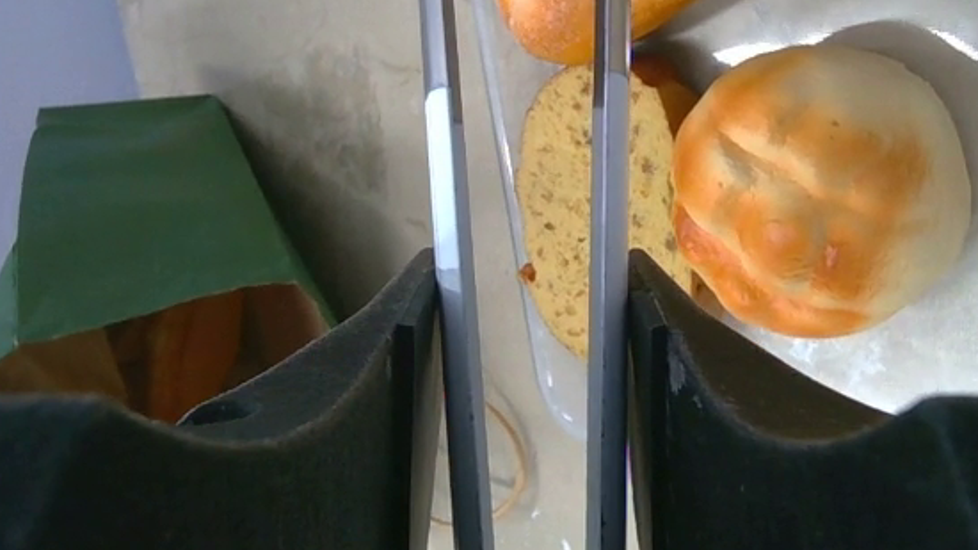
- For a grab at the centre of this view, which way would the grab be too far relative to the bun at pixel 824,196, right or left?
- left
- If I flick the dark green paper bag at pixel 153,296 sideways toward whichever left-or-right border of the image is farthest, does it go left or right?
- right
